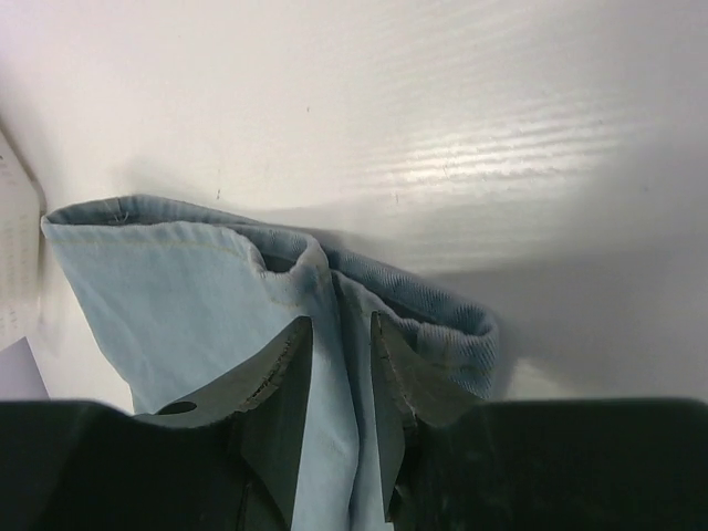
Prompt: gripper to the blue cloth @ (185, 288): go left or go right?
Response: Easy: left.

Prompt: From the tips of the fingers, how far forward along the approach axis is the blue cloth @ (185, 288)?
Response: 6 cm along the approach axis.

